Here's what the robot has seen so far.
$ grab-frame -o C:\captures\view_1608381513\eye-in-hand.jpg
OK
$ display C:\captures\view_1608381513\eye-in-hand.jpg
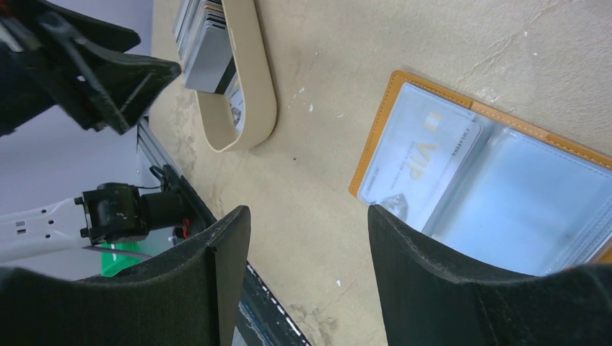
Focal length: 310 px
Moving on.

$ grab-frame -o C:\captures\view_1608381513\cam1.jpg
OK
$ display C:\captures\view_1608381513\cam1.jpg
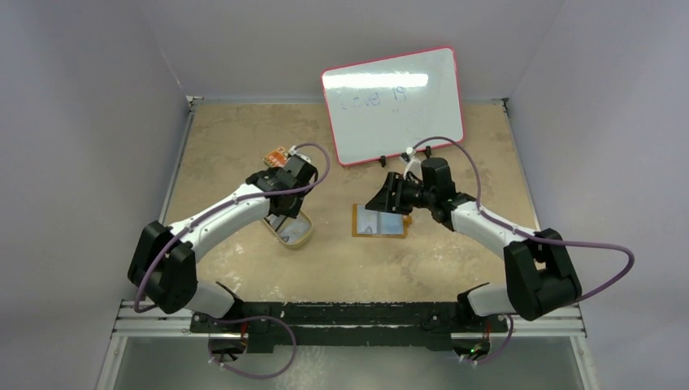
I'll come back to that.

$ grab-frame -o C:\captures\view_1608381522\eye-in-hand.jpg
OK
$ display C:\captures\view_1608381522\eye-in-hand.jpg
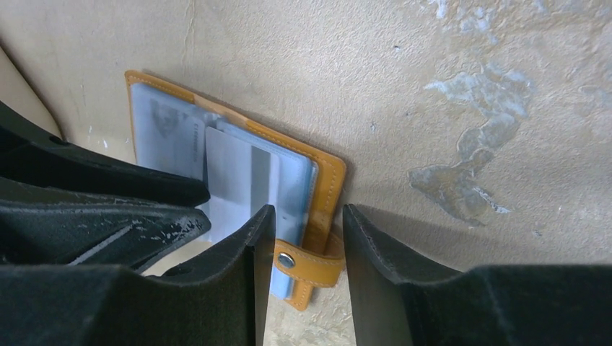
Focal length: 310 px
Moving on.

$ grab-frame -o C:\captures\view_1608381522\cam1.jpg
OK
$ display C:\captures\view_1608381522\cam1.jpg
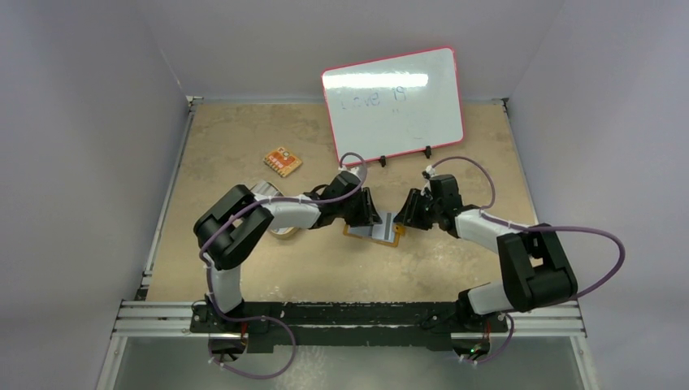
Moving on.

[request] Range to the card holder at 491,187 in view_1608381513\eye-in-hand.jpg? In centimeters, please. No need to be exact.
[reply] 17 centimeters
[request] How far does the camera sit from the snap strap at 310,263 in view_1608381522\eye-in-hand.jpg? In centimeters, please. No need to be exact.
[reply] 16 centimeters
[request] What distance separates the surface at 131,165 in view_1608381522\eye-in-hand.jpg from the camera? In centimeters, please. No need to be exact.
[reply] 17 centimeters
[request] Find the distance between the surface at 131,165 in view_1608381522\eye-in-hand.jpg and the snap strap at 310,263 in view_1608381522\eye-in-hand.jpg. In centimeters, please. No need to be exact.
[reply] 11 centimeters
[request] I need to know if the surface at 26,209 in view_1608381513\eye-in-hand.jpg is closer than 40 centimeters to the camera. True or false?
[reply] false
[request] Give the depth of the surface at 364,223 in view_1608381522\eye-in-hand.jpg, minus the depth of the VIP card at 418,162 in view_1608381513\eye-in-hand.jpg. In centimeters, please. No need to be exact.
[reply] -9 centimeters
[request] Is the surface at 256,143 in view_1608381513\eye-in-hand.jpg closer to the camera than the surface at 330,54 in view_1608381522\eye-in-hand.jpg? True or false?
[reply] false
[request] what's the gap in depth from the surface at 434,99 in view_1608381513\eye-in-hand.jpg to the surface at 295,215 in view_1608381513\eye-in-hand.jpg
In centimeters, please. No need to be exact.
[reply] 13 centimeters
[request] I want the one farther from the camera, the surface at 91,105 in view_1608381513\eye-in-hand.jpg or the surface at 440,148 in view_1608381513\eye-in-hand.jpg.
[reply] the surface at 91,105 in view_1608381513\eye-in-hand.jpg
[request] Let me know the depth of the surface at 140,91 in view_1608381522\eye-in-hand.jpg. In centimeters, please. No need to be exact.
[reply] 19 centimeters
